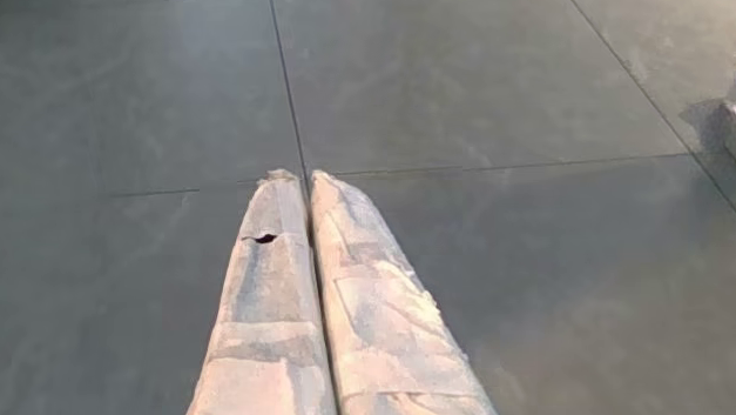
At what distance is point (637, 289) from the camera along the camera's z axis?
106.9 centimetres

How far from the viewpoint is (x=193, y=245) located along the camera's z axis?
3.478 feet

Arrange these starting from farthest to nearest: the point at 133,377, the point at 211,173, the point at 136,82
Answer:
the point at 136,82 → the point at 211,173 → the point at 133,377

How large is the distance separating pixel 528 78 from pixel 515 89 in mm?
51

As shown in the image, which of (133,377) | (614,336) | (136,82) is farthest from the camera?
(136,82)

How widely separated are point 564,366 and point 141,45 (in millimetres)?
967

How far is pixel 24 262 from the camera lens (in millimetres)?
1003

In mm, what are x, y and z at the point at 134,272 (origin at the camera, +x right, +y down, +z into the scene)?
(-319, 88, 1011)

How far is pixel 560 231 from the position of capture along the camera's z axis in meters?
1.144

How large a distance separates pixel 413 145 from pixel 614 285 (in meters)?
0.375

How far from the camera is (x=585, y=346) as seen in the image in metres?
0.991

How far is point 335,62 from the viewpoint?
56.51 inches

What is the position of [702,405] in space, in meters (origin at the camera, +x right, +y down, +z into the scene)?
(0.375, 0.227, 0.942)

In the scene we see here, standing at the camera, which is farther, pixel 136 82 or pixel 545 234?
pixel 136 82

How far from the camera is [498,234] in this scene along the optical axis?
112.5 centimetres

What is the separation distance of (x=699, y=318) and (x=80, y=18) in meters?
1.222

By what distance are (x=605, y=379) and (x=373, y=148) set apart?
1.640 feet

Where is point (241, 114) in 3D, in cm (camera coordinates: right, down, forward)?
(-21.8, -15.7, 129.7)

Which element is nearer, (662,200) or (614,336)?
(614,336)

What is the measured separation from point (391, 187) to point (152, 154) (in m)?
0.383

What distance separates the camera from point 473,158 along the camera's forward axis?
4.104ft

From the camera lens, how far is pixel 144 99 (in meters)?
1.314

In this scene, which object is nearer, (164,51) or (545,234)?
(545,234)
